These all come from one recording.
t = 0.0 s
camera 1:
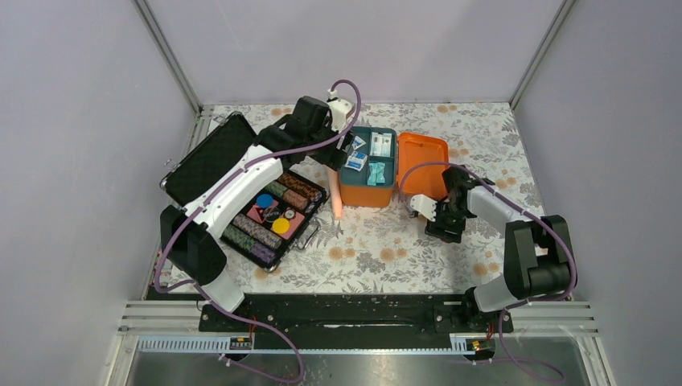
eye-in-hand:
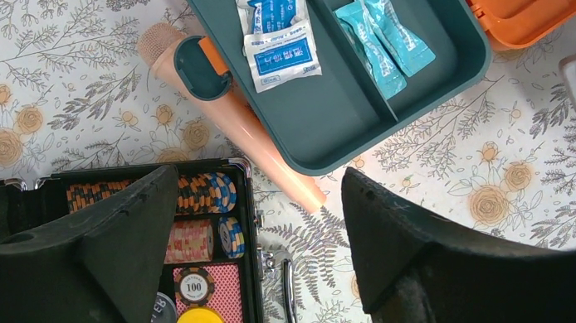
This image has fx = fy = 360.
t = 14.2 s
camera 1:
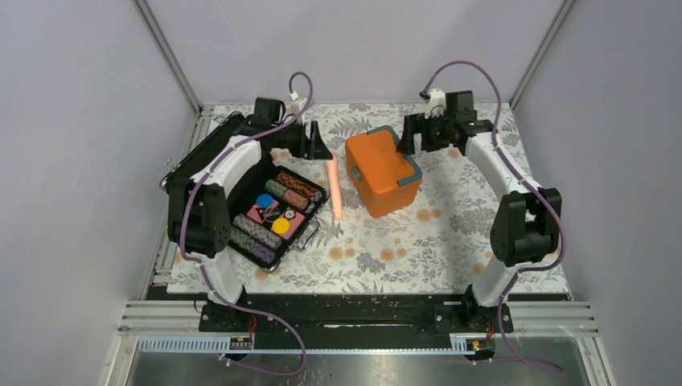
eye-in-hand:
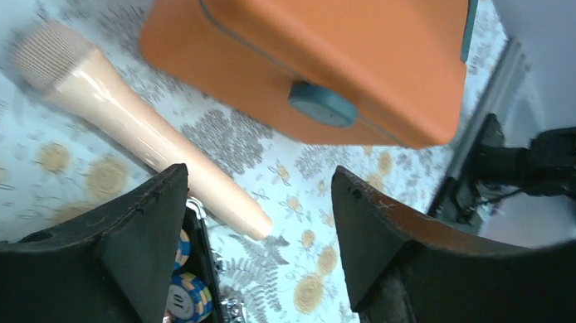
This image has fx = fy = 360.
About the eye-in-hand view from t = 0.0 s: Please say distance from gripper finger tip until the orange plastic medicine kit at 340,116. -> 5.1 in
